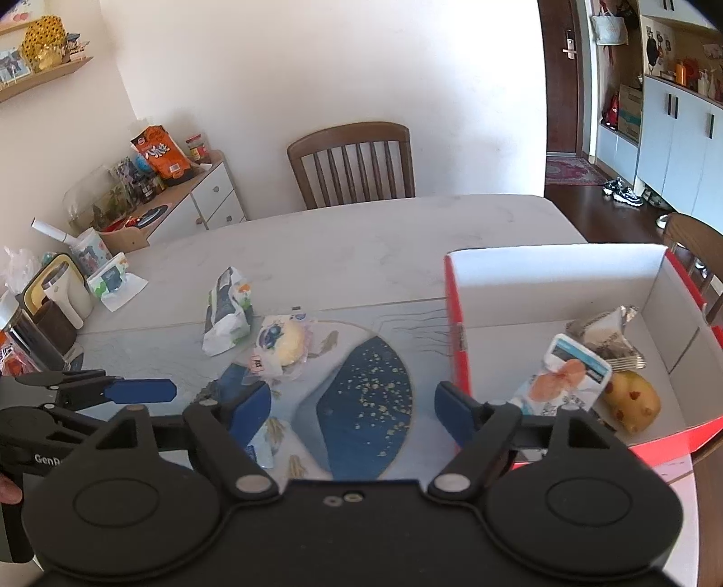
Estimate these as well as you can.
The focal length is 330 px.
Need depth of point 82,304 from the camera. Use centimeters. ~58 cm
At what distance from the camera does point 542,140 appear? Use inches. ~41 in
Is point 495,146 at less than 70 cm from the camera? nope
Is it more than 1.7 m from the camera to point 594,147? yep
